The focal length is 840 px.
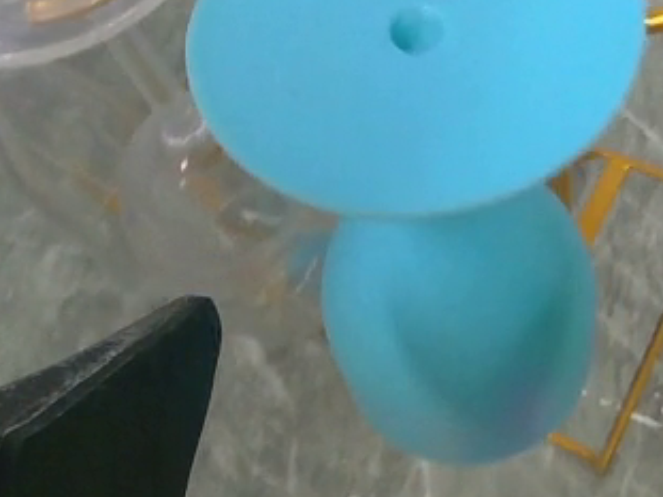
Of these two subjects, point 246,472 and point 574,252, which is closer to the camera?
point 574,252

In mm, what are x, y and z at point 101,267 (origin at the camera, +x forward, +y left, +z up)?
(529, 136, -11)

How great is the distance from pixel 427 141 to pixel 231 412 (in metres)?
0.370

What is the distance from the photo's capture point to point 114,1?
15.9cm

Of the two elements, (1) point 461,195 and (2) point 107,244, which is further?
(2) point 107,244

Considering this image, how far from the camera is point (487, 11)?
0.136 meters

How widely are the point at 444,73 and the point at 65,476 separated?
0.259 feet

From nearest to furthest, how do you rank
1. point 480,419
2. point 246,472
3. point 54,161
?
point 480,419 < point 246,472 < point 54,161

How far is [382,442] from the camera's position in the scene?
447 mm

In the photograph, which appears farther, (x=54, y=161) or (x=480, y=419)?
(x=54, y=161)

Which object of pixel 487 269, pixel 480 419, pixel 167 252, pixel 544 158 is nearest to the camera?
pixel 544 158

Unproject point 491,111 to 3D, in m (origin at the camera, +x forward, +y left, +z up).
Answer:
(0.126, -0.025, 0.021)

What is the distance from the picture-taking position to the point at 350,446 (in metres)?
0.450

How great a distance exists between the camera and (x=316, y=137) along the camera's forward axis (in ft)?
0.424

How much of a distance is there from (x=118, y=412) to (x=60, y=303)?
1.410ft

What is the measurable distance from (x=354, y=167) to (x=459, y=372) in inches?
3.84

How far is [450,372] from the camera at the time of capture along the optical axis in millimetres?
208

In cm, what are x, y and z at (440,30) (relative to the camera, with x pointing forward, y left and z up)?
(13.8, -1.8, 3.7)

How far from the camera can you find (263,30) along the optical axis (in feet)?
0.465

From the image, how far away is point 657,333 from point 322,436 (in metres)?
0.187

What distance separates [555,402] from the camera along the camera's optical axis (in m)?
0.238

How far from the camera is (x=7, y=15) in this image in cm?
16.0

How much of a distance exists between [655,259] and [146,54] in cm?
36.0
